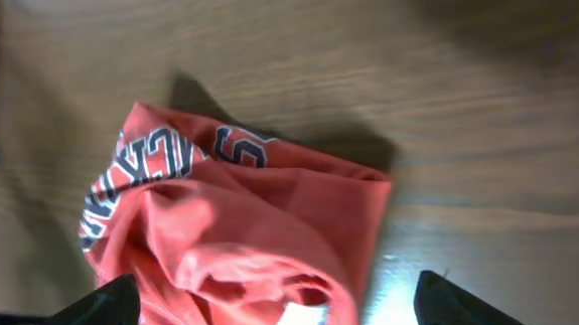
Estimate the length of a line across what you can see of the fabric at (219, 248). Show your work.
Actual span ≈ 20.6 cm
Endpoints: (82, 221), (367, 278)
Span in the image = √((367 − 82)² + (278 − 221)²) = 291 px
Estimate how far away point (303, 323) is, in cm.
17.4
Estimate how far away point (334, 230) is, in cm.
20.7
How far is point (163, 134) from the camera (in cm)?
23.2
